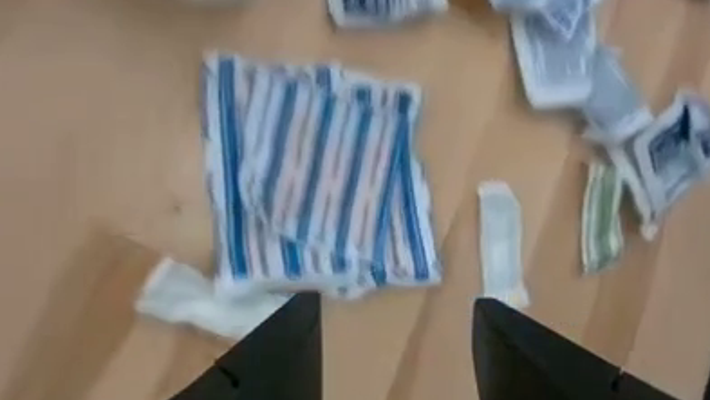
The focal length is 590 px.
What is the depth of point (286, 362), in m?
0.077
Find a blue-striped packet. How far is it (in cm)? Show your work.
Location: (317, 174)
Endpoints: (305, 65), (329, 292)
Size in the image = √((329 − 305)² + (292 − 65)²) = 228 px
True size ≈ 8.7 cm
Distance = focal length × true size ÷ size in the image = 590 × 8.7 ÷ 228 = 22.5 cm
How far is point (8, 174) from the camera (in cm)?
18.5
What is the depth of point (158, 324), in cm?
20.5
